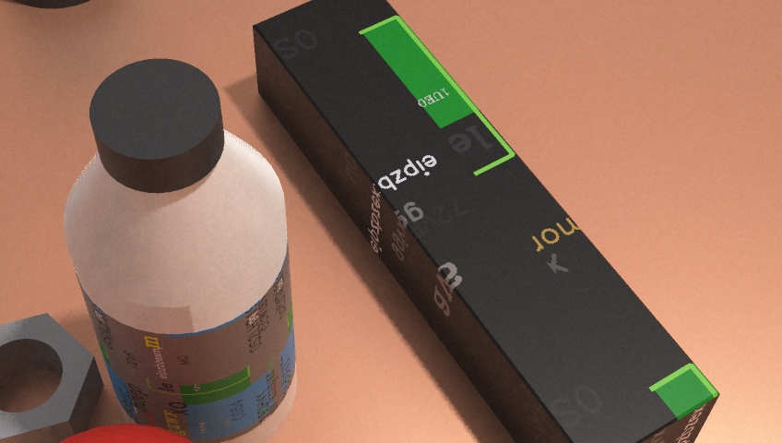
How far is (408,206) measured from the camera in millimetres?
405

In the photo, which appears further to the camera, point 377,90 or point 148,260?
point 377,90

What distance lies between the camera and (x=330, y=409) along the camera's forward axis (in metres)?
0.407

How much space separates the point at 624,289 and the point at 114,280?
159 millimetres

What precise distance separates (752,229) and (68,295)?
0.776 ft

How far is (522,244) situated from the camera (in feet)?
1.308

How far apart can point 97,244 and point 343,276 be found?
0.134 meters

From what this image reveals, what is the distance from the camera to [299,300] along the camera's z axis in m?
0.429

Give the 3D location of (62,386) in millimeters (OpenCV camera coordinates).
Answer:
(-99, 50, 386)

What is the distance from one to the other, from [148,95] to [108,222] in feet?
0.111

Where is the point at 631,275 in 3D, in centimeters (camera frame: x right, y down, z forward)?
(8.2, 1.8, 43.8)

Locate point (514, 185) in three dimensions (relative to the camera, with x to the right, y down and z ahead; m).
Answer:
(0.040, -0.012, 0.411)

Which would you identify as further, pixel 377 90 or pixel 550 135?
pixel 550 135

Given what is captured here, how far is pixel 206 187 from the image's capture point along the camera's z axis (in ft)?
1.002

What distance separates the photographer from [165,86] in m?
0.299

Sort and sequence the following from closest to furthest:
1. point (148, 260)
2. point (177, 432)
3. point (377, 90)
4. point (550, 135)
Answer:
1. point (148, 260)
2. point (177, 432)
3. point (377, 90)
4. point (550, 135)

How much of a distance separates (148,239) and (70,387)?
0.325 ft

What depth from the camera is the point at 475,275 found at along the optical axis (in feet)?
1.285

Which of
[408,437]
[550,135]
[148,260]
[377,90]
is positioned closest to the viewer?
[148,260]

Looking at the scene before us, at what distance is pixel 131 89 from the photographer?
0.980 feet

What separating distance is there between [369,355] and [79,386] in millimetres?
93

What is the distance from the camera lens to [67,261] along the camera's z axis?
43.5cm
